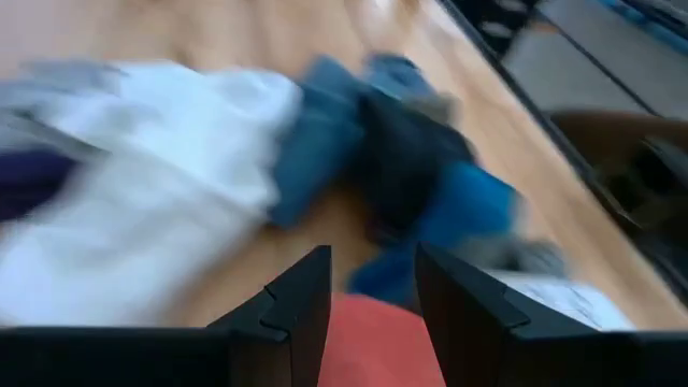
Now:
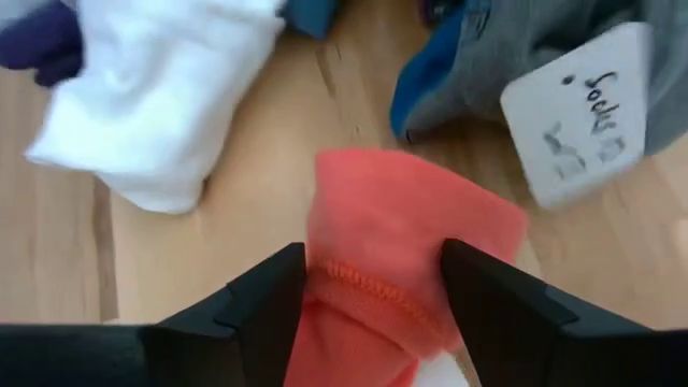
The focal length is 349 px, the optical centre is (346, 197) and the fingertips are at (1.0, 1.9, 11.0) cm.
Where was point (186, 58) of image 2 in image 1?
[177, 229]
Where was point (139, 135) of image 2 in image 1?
[99, 295]
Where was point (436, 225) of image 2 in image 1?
out of view
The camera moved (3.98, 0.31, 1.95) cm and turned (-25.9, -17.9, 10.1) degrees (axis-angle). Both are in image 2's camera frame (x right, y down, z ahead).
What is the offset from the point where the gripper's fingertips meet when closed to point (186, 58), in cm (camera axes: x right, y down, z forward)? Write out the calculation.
In image 1: (177, 229)
Lens distortion: small
Corrected for the turn = (177, 229) rotated by (25.9, 17.9, -10.1) degrees = (288, 89)
Parallax in x = 288 - 186 = 102 px
Pixels from centre = 288 - 346 = -58 px
Depth = (focal length * move right - pixels from centre * move ahead) / parallax = (349 * 3.98 - (-58) * 1.95) / 102 = (1389.02 - (-113.1)) / 102 = 1502.12 / 102 = 14.7 cm
Right of the camera = (x - centre x) * depth / focal length = (186 - 346) * 14.7 / 349 = -6.7 cm
Down from the camera = (y - centre y) * depth / focal length = (58 - 197) * 14.7 / 349 = -5.9 cm
Offset = (right, down, depth) - fingertips = (-6.7, -5.9, 14.7) - (1.0, 1.9, 11.0) = (-7.7, -7.8, 3.7) cm
Is that point where the fingertips would close? no
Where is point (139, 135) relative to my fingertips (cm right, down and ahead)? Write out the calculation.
In image 1: (99, 295)
Lens distortion: small
Corrected for the turn = (99, 295) rotated by (25.9, 17.9, -10.1) degrees = (247, 157)
Parallax in x = 247 - 139 = 108 px
Pixels from centre = 247 - 346 = -99 px
Depth = (focal length * move right - pixels from centre * move ahead) / parallax = (349 * 3.98 - (-99) * 1.95) / 108 = (1389.02 - (-193.05)) / 108 = 1582.07 / 108 = 14.6 cm
Right of the camera = (x - centre x) * depth / focal length = (139 - 346) * 14.6 / 349 = -8.7 cm
Down from the camera = (y - centre y) * depth / focal length = (135 - 197) * 14.6 / 349 = -2.6 cm
Offset = (right, down, depth) - fingertips = (-8.7, -2.6, 14.6) - (1.0, 1.9, 11.0) = (-9.7, -4.5, 3.6) cm
Is that point where the fingertips would close? no
